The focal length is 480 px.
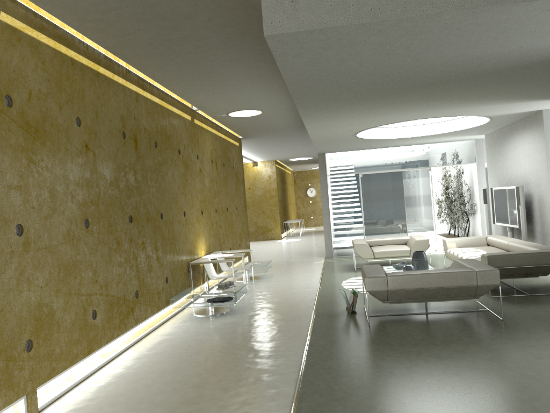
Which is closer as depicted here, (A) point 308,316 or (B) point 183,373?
(B) point 183,373

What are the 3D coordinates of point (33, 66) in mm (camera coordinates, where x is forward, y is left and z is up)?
(4029, 2042, 1179)

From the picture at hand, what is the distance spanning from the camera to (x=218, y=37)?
505 cm

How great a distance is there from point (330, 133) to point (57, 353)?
6033 millimetres

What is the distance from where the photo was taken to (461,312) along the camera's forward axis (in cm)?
581

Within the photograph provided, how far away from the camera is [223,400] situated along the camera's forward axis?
3716 mm

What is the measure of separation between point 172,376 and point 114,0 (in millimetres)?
3319

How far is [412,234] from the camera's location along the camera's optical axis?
1204 centimetres

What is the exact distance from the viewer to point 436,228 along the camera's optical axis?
1734 centimetres

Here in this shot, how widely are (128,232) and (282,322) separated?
7.16ft

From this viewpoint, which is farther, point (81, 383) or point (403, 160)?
point (403, 160)

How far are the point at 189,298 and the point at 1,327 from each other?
324 cm

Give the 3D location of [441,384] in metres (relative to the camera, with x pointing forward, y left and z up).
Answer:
(3.68, -1.29, -1.38)

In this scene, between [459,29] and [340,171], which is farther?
[340,171]

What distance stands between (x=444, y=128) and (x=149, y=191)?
256 inches

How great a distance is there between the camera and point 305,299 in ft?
23.9

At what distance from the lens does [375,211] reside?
12145mm

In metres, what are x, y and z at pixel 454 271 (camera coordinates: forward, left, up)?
(5.35, -2.01, -0.73)

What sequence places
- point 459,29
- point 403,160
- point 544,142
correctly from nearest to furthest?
1. point 459,29
2. point 544,142
3. point 403,160

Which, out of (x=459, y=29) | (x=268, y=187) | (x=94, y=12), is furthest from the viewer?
(x=268, y=187)

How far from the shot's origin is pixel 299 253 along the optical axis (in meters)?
13.9

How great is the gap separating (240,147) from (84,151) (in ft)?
26.6

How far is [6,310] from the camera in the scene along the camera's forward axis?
3484 mm
